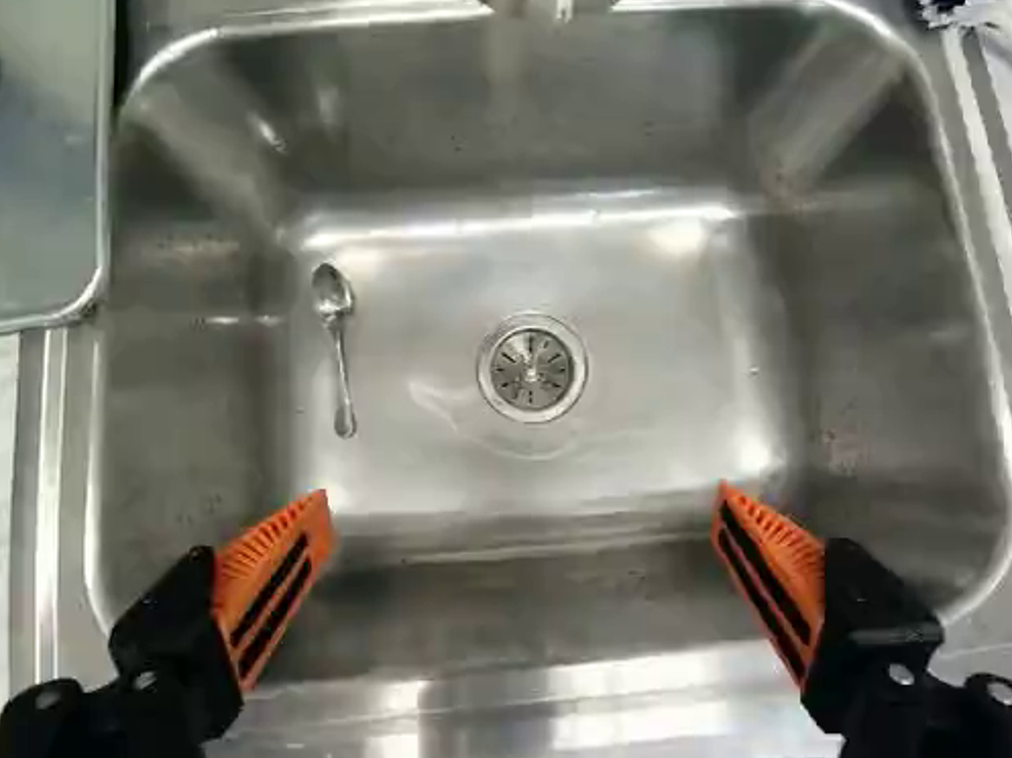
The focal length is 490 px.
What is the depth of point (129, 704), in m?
0.099
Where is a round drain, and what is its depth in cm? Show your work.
Position in the image: (532, 357)
Endpoints: (532, 314), (532, 422)
Apparent span = 422 − 314 = 108 px
Physical span ≈ 11.3 cm
Depth = focal length × physical span ÷ apparent span = 490 × 11.3 ÷ 108 = 51.3 cm
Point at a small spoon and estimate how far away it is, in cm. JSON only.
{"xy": [332, 296], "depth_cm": 48.9}
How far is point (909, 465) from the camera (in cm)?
35.4
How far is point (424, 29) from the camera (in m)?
0.328
